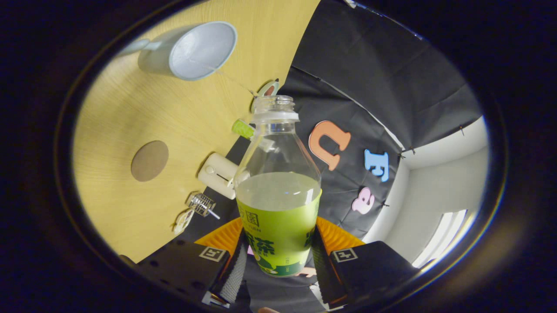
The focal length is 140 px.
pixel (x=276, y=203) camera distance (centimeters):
8.0
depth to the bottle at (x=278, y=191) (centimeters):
8.2
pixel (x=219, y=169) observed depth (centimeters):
43.9
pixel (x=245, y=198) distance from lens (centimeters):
8.6
